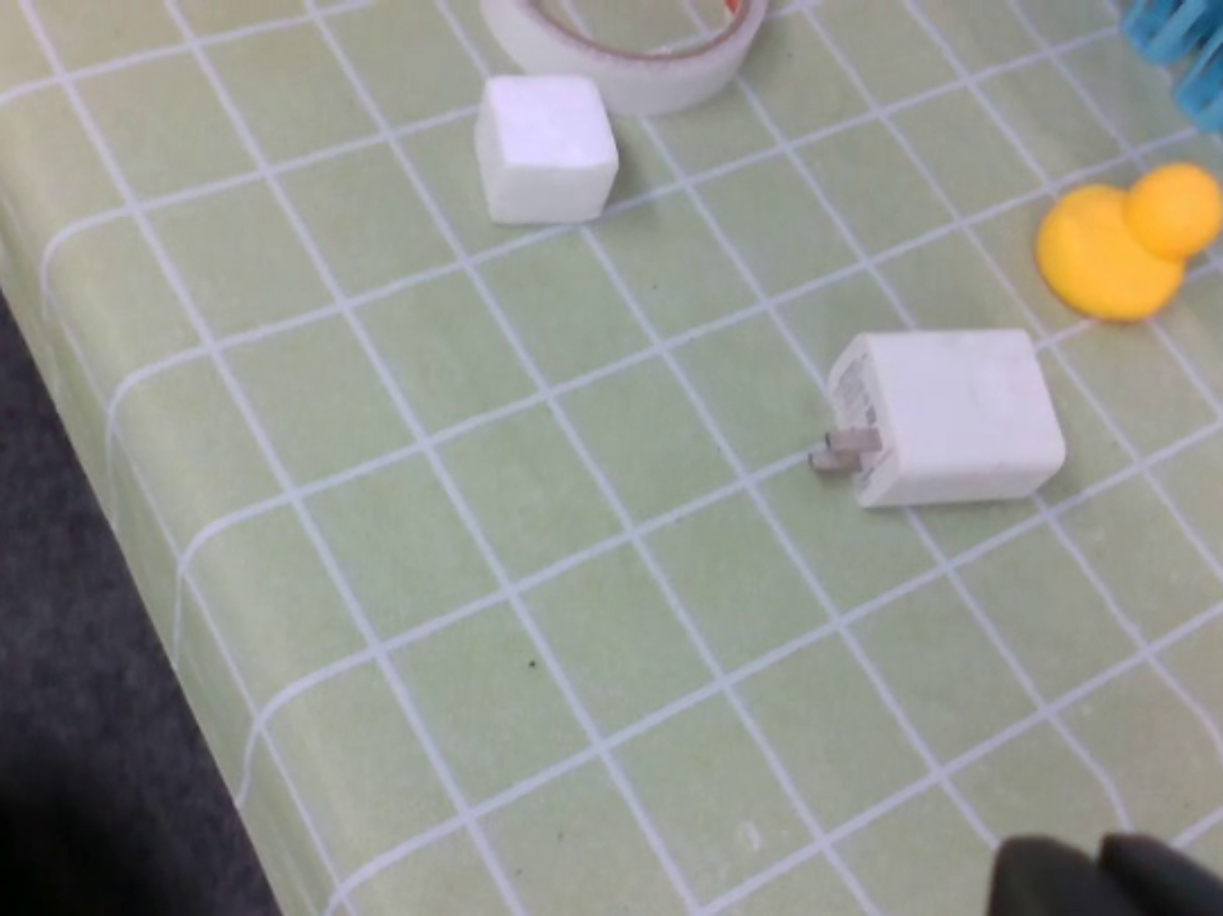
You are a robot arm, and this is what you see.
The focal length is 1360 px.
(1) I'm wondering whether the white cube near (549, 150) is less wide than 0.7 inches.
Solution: nope
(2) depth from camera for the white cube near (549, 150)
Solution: In this image, the depth of the white cube near (549, 150) is roughly 38.0 centimeters.
